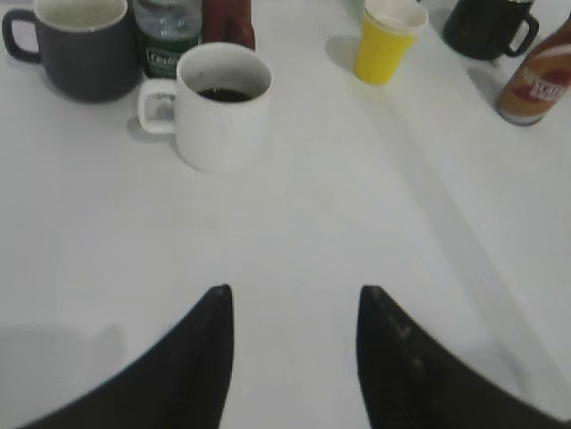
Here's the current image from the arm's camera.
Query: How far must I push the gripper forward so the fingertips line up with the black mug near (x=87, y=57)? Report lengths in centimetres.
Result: 31 centimetres
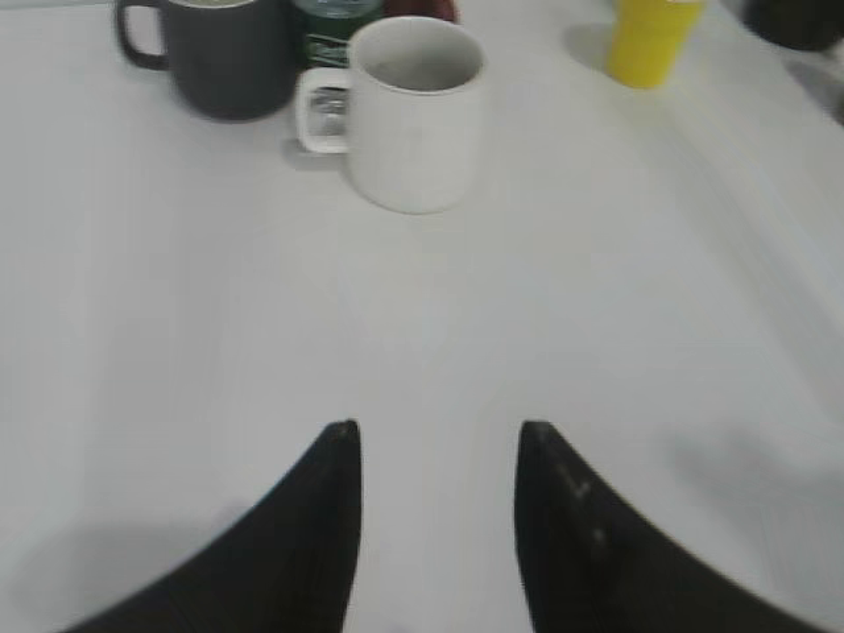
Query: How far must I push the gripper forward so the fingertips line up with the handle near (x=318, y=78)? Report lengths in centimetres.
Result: 30 centimetres
